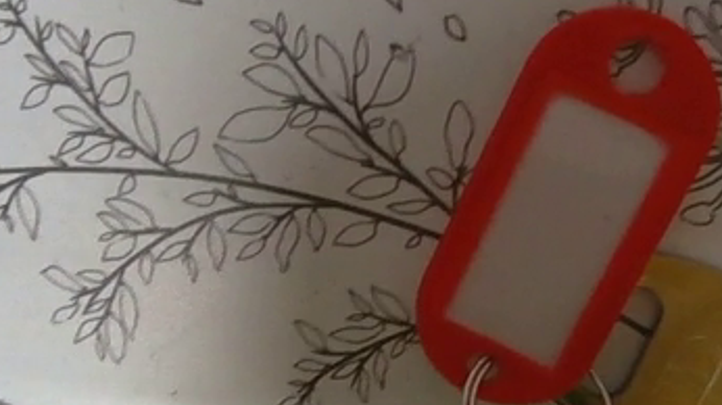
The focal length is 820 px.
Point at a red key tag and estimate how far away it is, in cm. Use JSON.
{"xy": [589, 163], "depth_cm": 9.3}
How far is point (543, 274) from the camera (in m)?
0.10
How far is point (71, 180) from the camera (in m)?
0.10
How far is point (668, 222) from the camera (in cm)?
9.2
